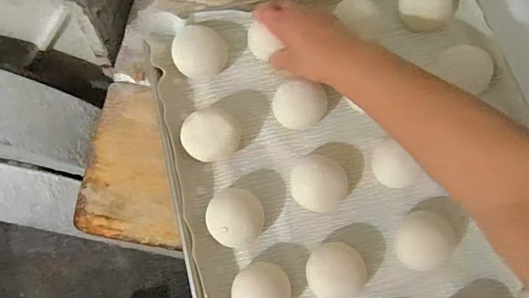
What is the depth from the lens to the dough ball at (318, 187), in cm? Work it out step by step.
Edges: (288, 184), (348, 184)
Real size parallel to the image plane: about 6.8 cm
Apparent size = 348 - 288 = 60 px
Focal length: about 410 px
Depth = focal length * real size / apparent size = 410 * 6.8 / 60 = 46.5 cm
